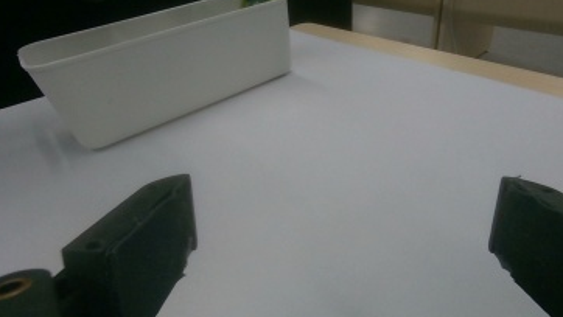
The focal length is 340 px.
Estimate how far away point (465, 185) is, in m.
0.26
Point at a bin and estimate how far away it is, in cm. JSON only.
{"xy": [160, 66], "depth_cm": 34.2}
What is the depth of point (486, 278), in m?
0.20
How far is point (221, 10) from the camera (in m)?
0.46
